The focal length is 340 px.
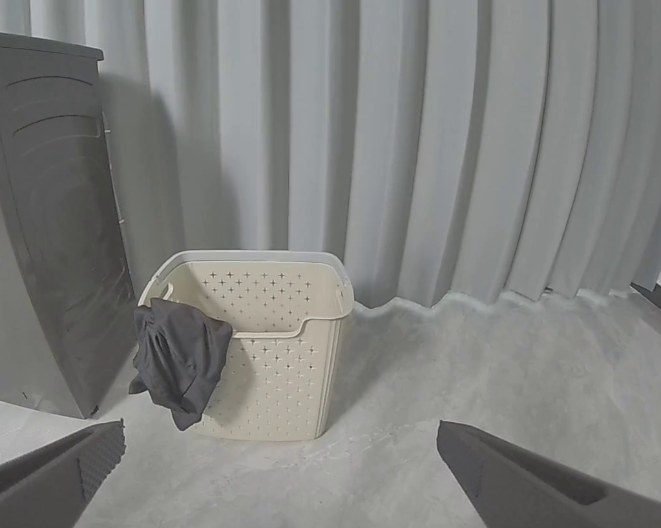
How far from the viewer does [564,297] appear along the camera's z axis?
52.29 inches

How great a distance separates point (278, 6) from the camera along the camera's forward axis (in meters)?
0.746

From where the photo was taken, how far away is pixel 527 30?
2.677ft

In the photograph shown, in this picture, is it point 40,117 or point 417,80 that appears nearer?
point 40,117

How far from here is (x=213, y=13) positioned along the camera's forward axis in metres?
0.765

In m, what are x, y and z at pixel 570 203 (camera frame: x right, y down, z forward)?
(0.852, -0.204, 1.067)

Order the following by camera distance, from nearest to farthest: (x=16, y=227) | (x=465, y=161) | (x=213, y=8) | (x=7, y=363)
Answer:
(x=16, y=227) → (x=7, y=363) → (x=213, y=8) → (x=465, y=161)

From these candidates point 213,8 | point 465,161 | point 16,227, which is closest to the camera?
point 16,227

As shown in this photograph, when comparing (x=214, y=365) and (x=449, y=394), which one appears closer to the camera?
(x=214, y=365)

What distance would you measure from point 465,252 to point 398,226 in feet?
1.000

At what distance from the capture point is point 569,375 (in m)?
0.921

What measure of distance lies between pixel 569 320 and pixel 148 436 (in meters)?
1.474

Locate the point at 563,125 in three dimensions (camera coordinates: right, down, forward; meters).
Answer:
(0.777, -0.439, 0.956)

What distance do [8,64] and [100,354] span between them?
676 millimetres

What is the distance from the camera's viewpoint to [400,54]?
0.828 m

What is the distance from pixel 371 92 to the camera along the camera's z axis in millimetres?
900

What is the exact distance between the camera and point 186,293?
727mm

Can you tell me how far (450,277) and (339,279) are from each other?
2.269ft

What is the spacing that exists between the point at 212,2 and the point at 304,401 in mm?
1047

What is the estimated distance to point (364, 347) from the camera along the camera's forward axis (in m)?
1.008

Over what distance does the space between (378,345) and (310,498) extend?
521mm

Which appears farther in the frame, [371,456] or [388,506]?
[371,456]

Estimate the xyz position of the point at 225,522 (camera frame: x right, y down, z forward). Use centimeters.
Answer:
(-17.6, 48.4, 50.6)
